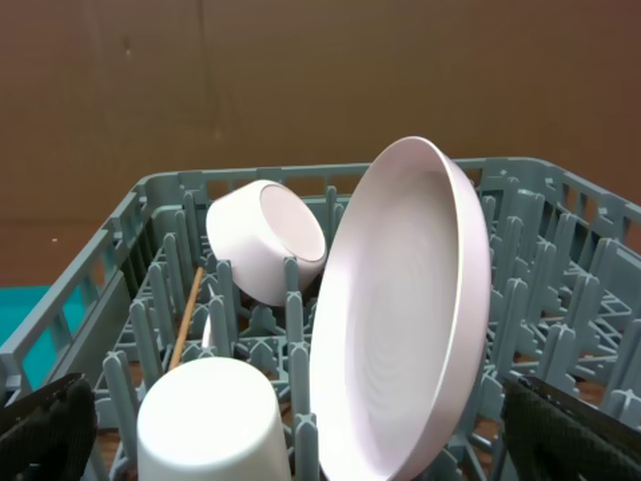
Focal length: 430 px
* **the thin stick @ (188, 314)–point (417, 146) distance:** 259 millimeters.
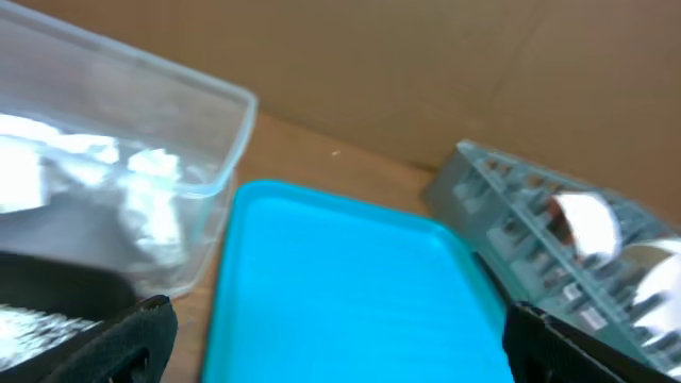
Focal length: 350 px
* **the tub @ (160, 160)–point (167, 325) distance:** 203 millimeters.
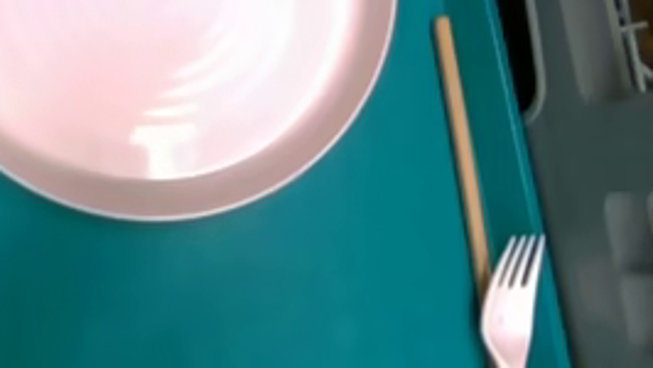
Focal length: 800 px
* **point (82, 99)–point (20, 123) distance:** 25 millimeters.
